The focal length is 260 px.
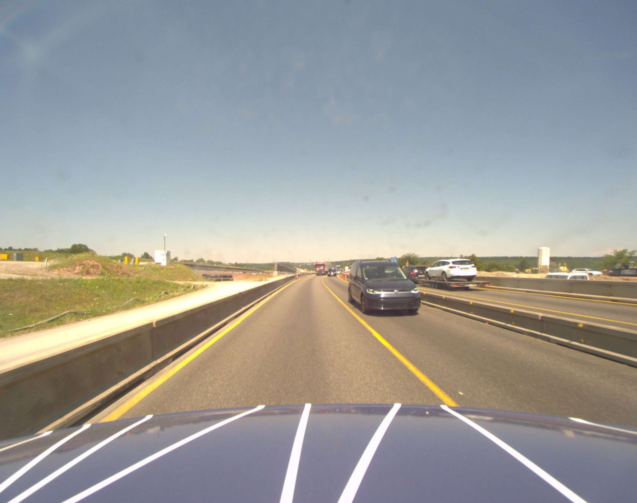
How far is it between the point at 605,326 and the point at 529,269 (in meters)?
93.3

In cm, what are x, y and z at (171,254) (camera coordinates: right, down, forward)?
(-3654, 83, 6391)

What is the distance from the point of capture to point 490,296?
561 inches

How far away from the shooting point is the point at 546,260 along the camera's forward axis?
78.9 m

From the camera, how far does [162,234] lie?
52217mm

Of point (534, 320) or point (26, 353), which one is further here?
point (534, 320)

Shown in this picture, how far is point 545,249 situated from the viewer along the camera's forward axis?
79221 millimetres

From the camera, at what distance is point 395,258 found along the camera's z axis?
184 ft

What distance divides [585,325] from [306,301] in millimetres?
10125

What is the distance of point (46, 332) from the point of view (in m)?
8.06

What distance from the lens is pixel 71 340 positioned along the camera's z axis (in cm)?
661

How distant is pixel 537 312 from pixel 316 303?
8286 mm

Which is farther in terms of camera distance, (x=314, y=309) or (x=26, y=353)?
(x=314, y=309)

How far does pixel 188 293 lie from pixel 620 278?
67.0 m

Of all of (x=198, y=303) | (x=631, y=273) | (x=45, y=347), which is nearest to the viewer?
(x=45, y=347)

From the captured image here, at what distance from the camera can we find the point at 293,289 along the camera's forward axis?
22148 millimetres

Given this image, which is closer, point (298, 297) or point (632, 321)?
point (632, 321)

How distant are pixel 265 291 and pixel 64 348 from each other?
972cm

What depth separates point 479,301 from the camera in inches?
475

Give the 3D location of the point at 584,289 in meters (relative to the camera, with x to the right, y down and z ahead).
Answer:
(11.27, 1.66, 11.63)

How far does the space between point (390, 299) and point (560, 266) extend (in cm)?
8879

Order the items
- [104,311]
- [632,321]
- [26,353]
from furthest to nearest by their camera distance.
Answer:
[104,311], [632,321], [26,353]

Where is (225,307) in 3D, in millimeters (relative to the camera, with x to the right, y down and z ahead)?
(-2858, 1693, 7805)
